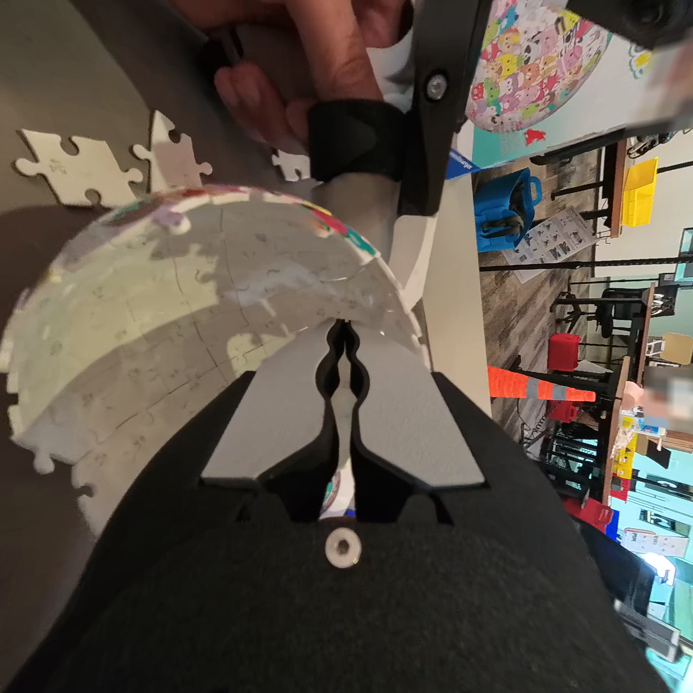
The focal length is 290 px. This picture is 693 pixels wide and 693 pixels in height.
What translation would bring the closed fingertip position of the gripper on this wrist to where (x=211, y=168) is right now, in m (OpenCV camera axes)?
(-0.073, -0.086, 0.015)

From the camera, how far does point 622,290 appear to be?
3.651 metres

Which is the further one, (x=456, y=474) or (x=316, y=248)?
(x=316, y=248)

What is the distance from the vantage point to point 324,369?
0.316ft

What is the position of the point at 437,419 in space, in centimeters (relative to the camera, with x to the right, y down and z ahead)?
(2.5, 2.0, 7.8)

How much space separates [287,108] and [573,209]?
2246mm

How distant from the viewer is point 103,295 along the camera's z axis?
93 mm

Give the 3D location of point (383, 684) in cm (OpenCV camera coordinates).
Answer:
(0.5, 4.3, 3.7)

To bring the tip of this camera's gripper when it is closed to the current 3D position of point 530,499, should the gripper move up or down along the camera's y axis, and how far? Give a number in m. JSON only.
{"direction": "down", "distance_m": 0.042}

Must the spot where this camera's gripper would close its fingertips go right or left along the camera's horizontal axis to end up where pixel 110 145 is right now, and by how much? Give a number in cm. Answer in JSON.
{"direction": "left", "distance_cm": 10.4}

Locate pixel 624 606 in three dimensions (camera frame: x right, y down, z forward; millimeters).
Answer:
(1930, 1805, 2015)

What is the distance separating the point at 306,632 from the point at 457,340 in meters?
0.388

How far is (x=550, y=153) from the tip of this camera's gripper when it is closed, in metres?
1.639

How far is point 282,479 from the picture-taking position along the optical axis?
0.211 feet

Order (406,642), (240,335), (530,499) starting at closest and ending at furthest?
(406,642) < (530,499) < (240,335)

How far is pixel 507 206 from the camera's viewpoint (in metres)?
1.565

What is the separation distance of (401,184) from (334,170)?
0.026 meters

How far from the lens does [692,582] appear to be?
4970 millimetres

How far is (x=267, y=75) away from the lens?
0.124 m

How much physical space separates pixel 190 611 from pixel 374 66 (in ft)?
0.555

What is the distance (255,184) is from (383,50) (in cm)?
9.5

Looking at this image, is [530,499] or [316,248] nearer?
[530,499]

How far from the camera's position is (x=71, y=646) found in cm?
4.1

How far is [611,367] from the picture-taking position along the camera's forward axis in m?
4.346

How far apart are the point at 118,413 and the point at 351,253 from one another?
112mm

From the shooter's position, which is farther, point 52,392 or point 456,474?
point 52,392

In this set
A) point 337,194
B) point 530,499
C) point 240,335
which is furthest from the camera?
point 240,335
